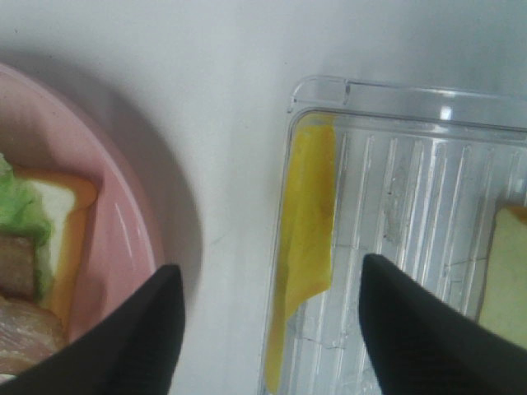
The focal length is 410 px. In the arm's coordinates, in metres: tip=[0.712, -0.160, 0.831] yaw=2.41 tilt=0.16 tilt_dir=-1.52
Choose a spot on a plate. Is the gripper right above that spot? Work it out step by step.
Plate: at (46, 133)
Where the gripper would land: (279, 204)
Error right in the image ~ -0.114 m
Error up in the image ~ 0.032 m
Image right, in the arm's axes = (cos(yaw), sin(yaw)) = (cos(2.41), sin(2.41)) = (-0.744, 0.668)
Image up, in the arm's axes = (-sin(yaw), cos(yaw)) = (-0.668, -0.744)
Move = error right * image right + error up * image up = -0.114 * (-0.744, 0.668) + 0.032 * (-0.668, -0.744) = (0.063, -0.100) m
Goal = tip + move = (0.712, -0.160) + (0.063, -0.100) = (0.775, -0.260) m
Length of the move = sqrt(0.063**2 + (-0.100)**2) = 0.118 m
Lined up (within 0.02 m)? 0.118 >= 0.02, so no
